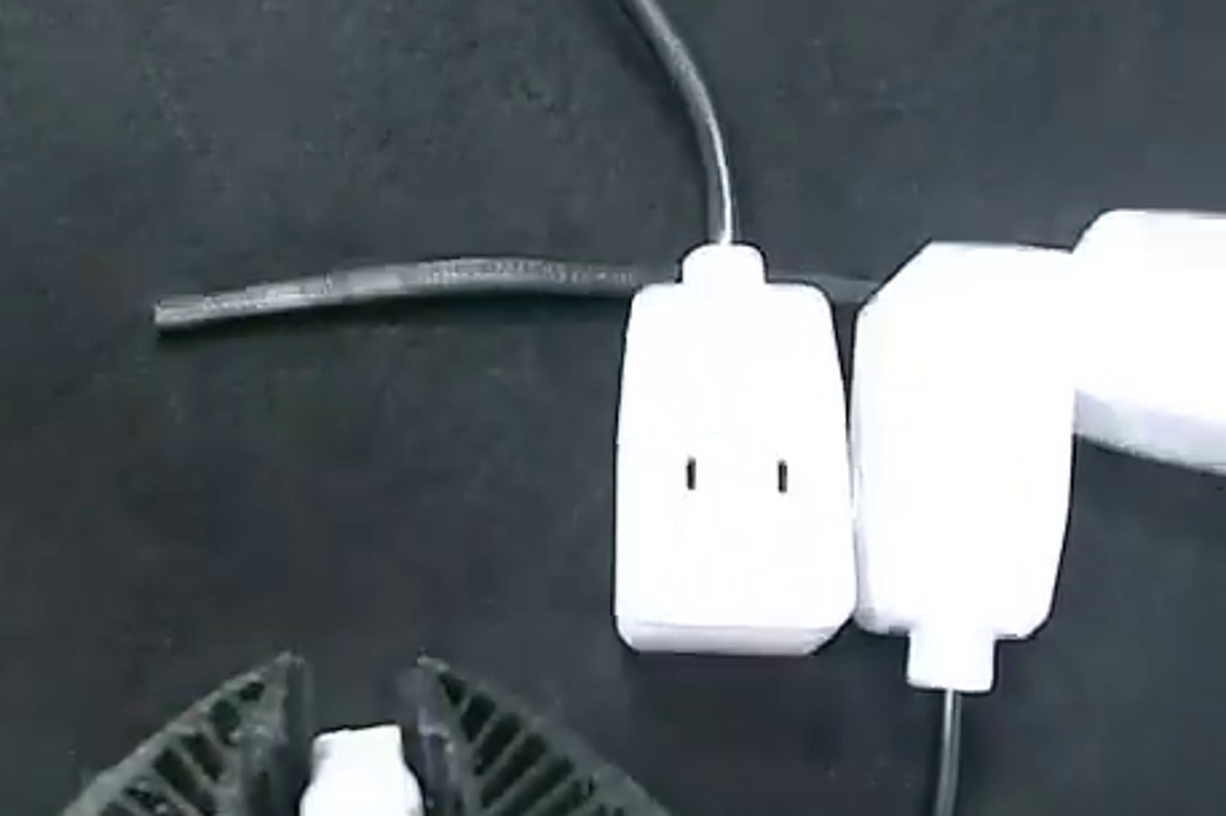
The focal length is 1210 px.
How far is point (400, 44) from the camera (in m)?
0.202
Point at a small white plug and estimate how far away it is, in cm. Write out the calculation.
Pixel: (732, 432)
Opposite edges: (736, 247), (736, 651)
Size in pixels = 651 - 247 = 404 px
Physical size ≈ 5.9 cm
Depth = focal length · physical size / size in pixels = 1210 · 5.9 / 404 = 17.7 cm
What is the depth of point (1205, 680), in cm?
17.1
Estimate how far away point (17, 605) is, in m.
0.184
